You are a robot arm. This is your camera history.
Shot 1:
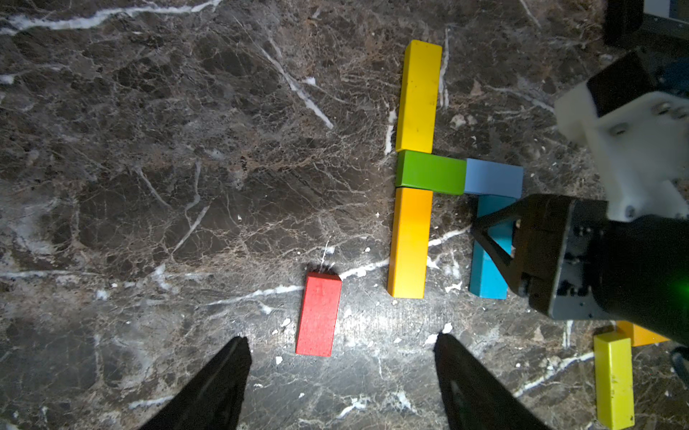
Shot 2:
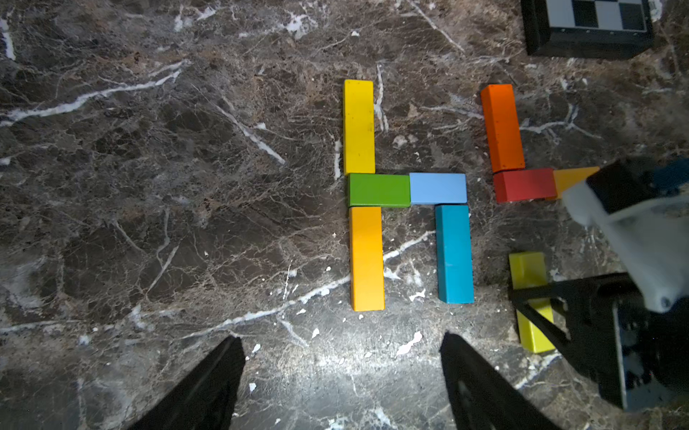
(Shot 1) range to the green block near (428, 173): 21.3cm
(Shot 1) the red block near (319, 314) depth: 20.0cm
